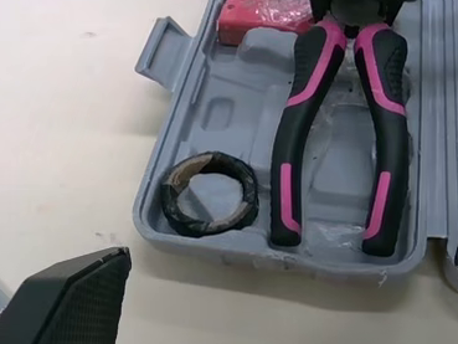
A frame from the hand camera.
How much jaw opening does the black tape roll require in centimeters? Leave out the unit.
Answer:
4.2
